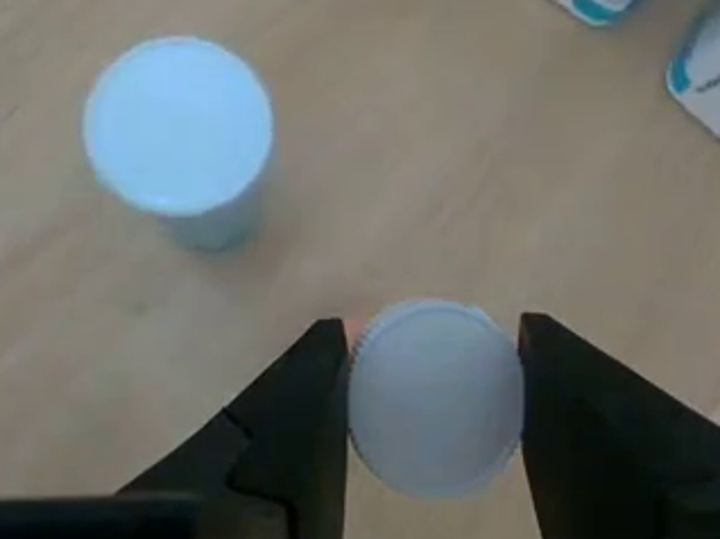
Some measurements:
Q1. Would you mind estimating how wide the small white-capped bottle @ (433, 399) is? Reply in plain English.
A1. Side to side, the width of the small white-capped bottle @ (433, 399) is about 24 mm.

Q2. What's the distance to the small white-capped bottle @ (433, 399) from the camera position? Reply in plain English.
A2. The camera's distance to the small white-capped bottle @ (433, 399) comes out to 97 mm.

